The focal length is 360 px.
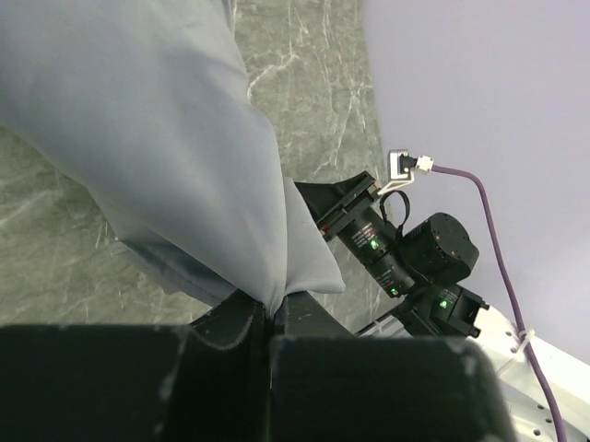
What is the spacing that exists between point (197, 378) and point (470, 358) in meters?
0.029

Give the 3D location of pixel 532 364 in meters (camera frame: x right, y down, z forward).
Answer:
(0.256, 0.151, 0.383)

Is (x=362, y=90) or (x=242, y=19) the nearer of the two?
(x=242, y=19)

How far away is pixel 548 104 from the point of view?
0.613m

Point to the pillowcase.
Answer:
[157,138]

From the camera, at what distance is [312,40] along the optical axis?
65.5cm

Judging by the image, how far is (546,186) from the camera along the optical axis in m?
0.632

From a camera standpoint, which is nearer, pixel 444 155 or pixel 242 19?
pixel 242 19

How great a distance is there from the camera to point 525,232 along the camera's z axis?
0.664 meters

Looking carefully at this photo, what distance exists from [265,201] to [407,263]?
30.7 cm

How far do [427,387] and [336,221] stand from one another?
1.291 feet

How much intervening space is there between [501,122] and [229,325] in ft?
2.420

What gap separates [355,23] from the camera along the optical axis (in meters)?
0.764

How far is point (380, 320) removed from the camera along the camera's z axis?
2.447 feet

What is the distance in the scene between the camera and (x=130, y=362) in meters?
0.032

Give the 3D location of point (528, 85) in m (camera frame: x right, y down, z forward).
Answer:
(0.413, -0.243, 0.627)

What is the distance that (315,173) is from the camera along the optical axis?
0.632 m

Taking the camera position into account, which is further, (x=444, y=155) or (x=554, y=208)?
(x=444, y=155)
